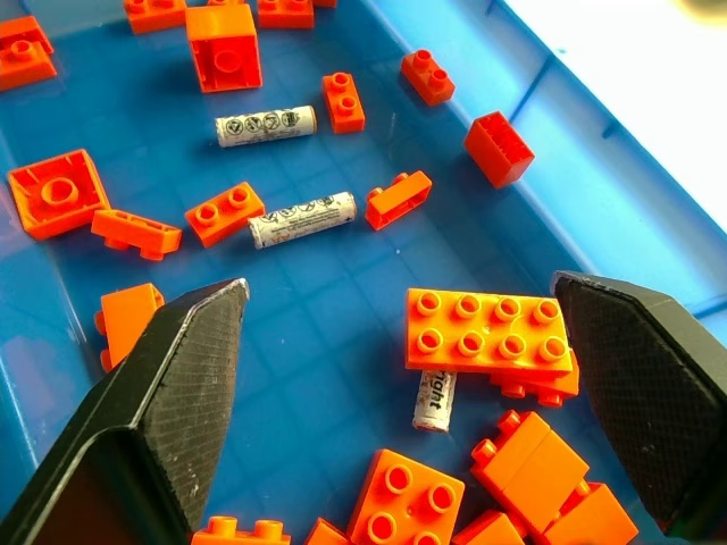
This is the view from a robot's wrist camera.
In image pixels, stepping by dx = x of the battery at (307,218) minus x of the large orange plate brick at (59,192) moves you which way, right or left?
Right

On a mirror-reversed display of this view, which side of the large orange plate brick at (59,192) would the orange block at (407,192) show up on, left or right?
Left

